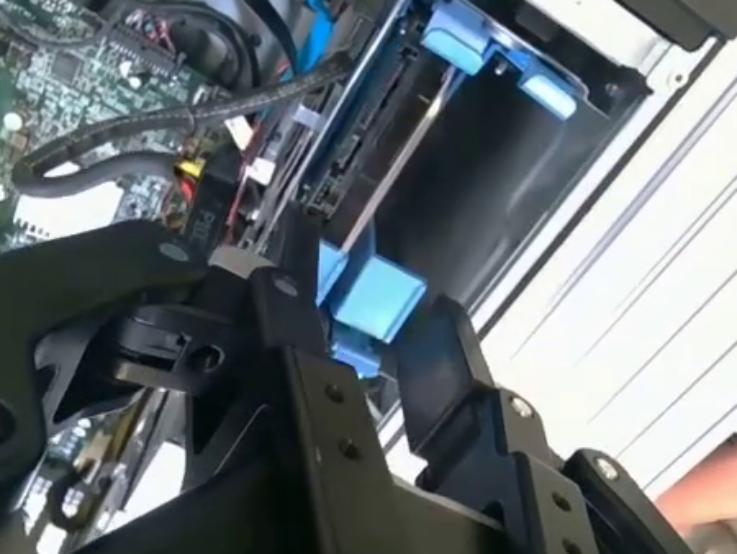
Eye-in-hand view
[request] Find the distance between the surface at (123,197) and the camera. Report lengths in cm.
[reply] 33.7
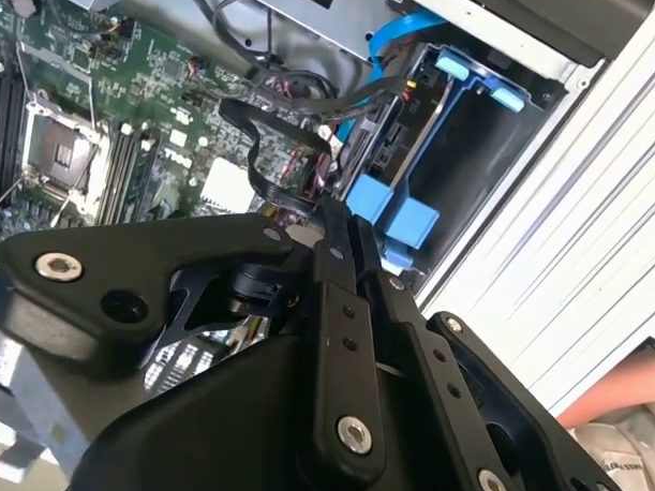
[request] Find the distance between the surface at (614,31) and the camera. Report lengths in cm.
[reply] 17.9
